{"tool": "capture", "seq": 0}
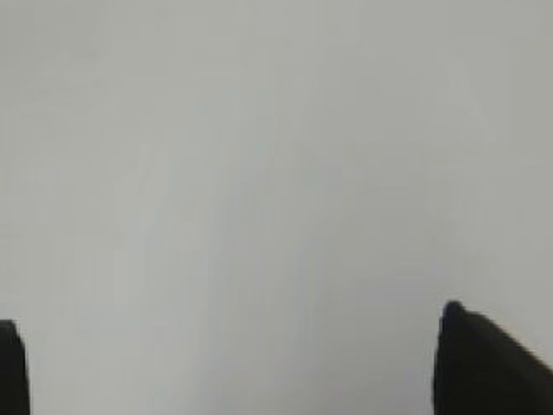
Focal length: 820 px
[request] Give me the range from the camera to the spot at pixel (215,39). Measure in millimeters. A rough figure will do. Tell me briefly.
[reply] Approximately 457 mm.
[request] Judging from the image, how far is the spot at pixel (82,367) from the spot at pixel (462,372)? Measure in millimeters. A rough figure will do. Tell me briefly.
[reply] They're about 260 mm apart.
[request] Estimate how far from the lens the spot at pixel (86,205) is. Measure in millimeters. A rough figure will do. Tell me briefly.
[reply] 391 mm or so.
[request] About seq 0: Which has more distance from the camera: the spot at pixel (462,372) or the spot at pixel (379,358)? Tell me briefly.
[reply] It would be the spot at pixel (379,358).
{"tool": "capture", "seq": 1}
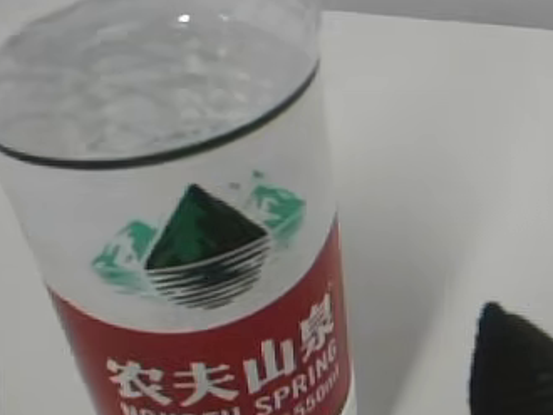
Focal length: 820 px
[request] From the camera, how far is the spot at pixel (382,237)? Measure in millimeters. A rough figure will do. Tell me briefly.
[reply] It's about 297 mm away.
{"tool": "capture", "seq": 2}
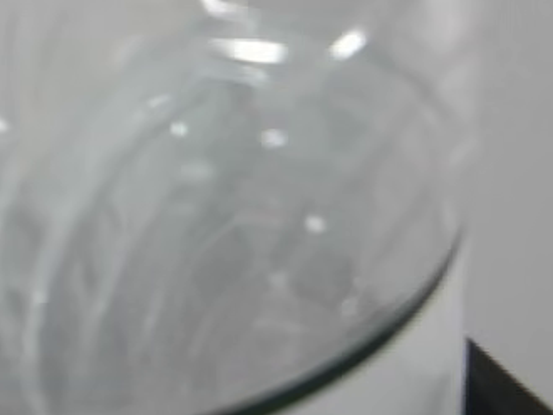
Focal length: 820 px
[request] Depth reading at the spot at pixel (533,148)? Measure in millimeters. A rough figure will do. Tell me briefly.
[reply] It's about 332 mm away.
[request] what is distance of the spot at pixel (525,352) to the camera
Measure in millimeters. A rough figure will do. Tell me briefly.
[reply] Estimated at 339 mm.
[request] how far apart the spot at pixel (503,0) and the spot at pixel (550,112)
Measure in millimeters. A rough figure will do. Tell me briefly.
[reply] Around 48 mm, point to point.
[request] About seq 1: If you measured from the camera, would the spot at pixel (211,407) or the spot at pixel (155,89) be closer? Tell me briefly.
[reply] Pretty sure it's the spot at pixel (155,89).
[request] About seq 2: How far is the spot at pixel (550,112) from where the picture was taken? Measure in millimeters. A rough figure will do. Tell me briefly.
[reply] Depth: 330 mm.
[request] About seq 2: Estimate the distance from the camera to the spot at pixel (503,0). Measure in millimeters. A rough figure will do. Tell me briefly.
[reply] 329 mm, roughly.
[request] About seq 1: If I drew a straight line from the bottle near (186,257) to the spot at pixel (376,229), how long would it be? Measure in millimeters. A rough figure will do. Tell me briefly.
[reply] Straight line: 166 mm.
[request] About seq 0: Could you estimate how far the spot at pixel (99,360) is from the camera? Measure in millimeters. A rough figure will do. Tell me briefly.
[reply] The depth is 348 mm.
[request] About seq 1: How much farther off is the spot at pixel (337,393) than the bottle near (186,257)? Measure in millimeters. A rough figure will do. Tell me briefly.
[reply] I'd say 48 mm.
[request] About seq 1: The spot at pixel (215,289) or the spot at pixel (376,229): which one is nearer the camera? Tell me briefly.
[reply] Going with the spot at pixel (215,289).
